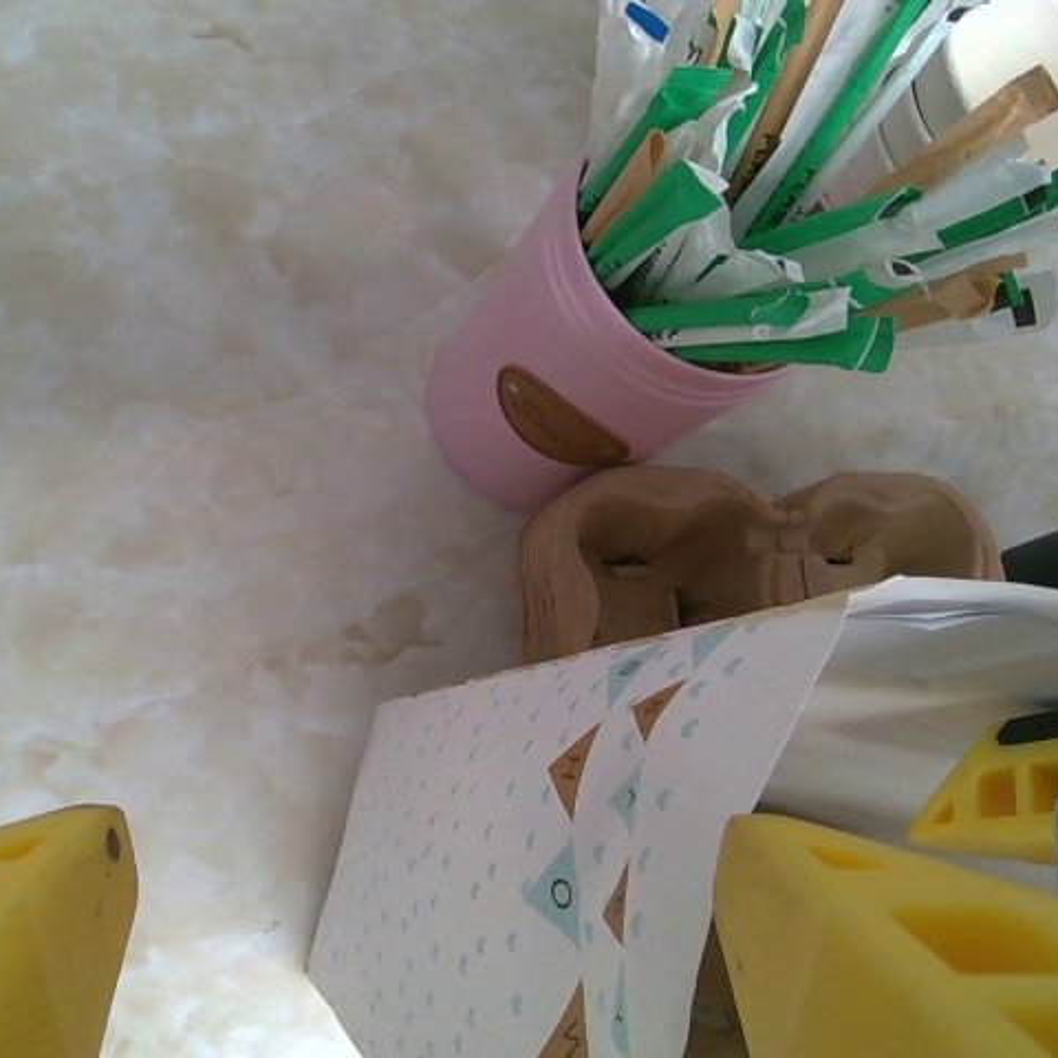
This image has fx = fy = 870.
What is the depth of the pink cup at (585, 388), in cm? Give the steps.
Actual size ~ 9.0 cm
Edge pixels: (487, 289), (652, 455)
Apparent size = sqrt((652 - 487)**2 + (455 - 289)**2) = 234 px
Depth = focal length * actual size / apparent size = 870 * 9.0 / 234 = 33.5 cm
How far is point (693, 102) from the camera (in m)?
0.199
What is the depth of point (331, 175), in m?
0.431
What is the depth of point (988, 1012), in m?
0.056
